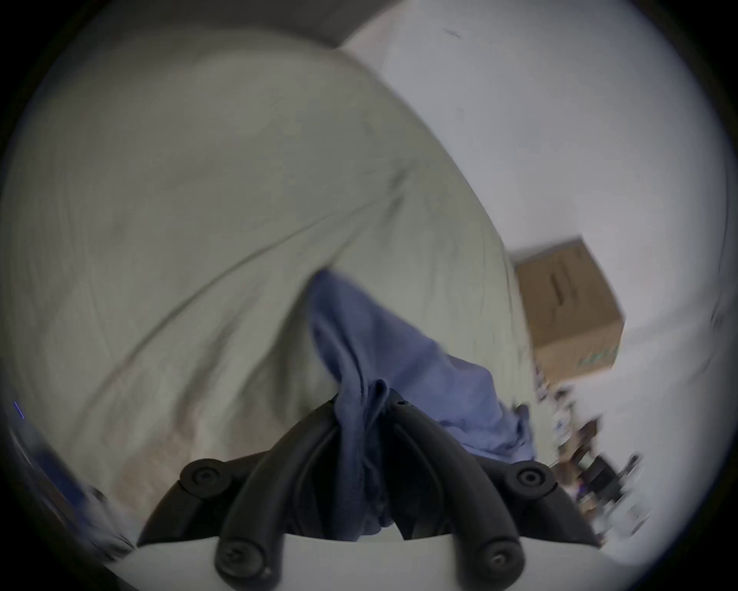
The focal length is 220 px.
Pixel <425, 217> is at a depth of 14 inches.
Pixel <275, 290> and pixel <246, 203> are 3 inches apart.
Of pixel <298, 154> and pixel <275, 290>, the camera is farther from pixel <298, 154>.
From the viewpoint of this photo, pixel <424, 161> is 20 inches away.
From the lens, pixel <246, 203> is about 6 inches away.
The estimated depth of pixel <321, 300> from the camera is 6 inches.
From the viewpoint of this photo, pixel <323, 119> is 10 inches away.
